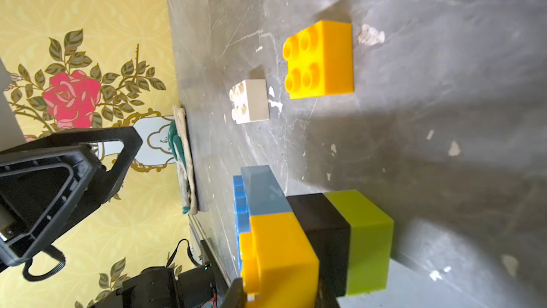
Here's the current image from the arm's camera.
- the yellow brick at pixel x=318, y=50 z distance from camera (cm): 12.0
- the yellow brick at pixel x=318, y=50 width (cm): 3.4
